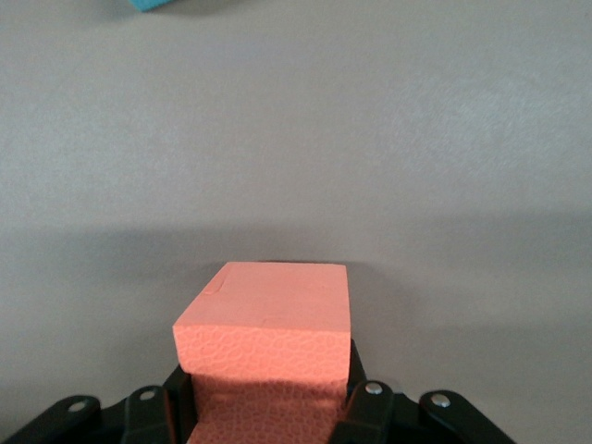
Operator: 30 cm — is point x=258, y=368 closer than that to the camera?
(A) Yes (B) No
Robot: (A)
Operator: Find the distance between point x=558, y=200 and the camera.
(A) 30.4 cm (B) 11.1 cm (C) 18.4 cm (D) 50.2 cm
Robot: (C)
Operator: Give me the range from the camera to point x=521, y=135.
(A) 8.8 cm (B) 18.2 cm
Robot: (B)
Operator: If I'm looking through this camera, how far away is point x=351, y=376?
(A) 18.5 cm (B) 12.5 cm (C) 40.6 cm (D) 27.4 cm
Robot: (B)
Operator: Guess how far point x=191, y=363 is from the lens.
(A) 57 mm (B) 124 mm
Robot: (B)
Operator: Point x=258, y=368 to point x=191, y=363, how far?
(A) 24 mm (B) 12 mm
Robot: (A)
